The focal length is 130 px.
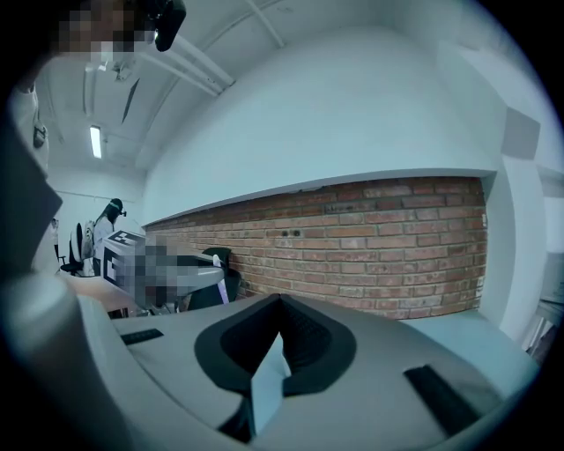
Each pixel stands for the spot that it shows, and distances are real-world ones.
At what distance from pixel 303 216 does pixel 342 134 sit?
0.424 metres

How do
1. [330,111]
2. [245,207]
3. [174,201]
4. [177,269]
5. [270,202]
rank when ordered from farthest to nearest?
[174,201], [245,207], [270,202], [330,111], [177,269]

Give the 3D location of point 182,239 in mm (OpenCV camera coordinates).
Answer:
(-1209, 176, 1407)

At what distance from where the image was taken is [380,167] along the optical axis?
402mm

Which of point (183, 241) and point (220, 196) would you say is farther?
point (183, 241)

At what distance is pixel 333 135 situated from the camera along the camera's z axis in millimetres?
489

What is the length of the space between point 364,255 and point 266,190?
55.9 cm

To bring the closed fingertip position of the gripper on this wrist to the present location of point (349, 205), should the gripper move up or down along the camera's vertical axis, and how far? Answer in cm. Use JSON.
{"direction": "up", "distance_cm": 14.2}

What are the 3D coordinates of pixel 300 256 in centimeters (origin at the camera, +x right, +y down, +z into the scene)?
(9.7, 16.8, 68.1)

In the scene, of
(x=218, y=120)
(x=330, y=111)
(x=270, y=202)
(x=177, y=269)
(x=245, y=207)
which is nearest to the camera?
(x=177, y=269)

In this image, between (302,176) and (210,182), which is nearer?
(302,176)

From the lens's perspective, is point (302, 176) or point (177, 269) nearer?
point (177, 269)

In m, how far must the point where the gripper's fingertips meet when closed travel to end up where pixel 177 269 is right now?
0.161

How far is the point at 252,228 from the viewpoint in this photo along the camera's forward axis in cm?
84.9

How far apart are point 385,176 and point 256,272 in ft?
2.823

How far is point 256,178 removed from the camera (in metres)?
0.687

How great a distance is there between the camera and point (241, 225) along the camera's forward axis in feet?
2.943

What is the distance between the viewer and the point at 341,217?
589mm

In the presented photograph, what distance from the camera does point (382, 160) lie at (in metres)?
0.397

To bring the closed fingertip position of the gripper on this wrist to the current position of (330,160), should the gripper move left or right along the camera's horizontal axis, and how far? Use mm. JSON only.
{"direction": "right", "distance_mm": 206}

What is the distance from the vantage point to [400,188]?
45.8cm

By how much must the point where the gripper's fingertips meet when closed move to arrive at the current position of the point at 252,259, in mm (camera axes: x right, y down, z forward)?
(-182, 173, 732)

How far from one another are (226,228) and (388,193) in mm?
1029

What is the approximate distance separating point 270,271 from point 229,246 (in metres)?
0.392

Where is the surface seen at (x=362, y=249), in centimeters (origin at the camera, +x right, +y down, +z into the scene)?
(36.2, 11.2, 53.6)

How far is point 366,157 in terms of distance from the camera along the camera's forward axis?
42.6cm

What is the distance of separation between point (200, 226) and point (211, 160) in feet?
2.085
